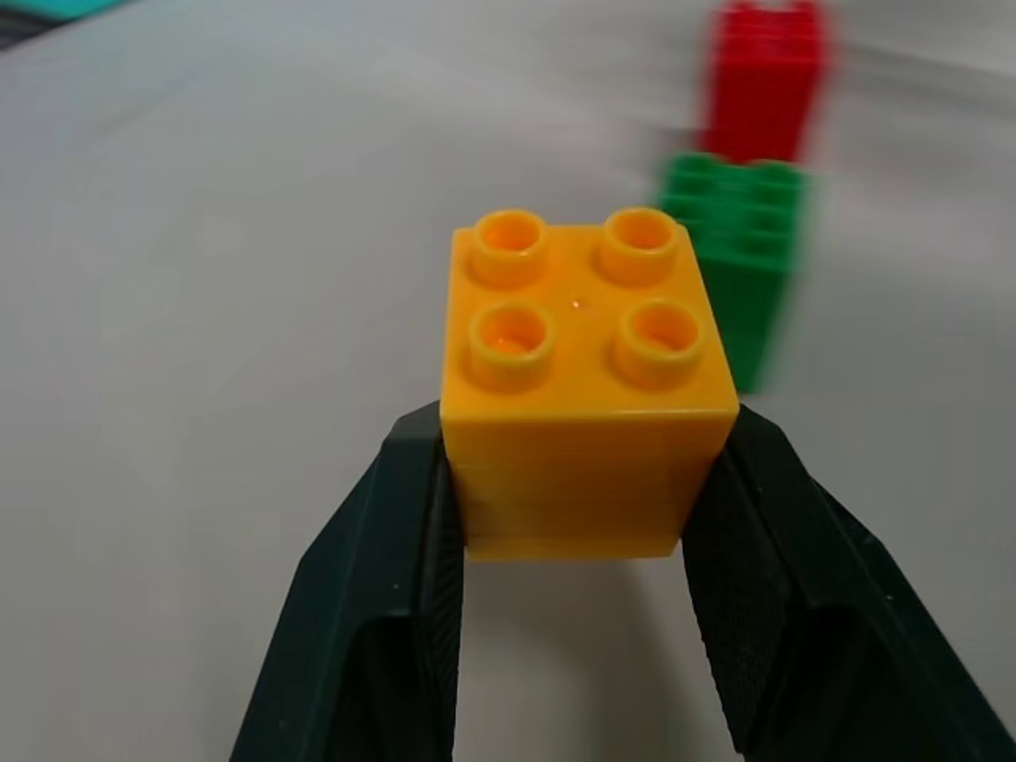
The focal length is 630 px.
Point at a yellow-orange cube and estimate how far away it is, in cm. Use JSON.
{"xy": [591, 397], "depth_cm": 7.0}
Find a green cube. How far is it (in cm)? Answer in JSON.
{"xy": [738, 213], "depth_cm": 12.4}
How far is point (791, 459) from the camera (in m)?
0.071
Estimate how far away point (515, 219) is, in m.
0.083
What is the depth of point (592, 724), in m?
0.085
